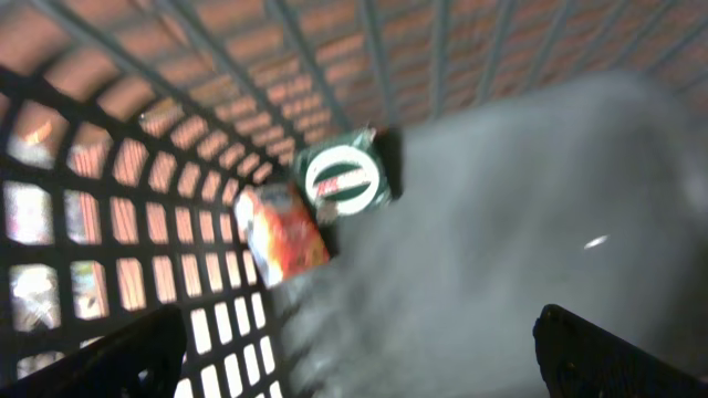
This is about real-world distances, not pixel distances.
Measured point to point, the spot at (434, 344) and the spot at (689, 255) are 20 centimetres apart.
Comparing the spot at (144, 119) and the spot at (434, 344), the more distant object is the spot at (434, 344).
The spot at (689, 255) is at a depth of 27 centimetres.
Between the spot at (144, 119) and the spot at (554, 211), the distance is 29 centimetres.
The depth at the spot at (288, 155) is 30 centimetres.
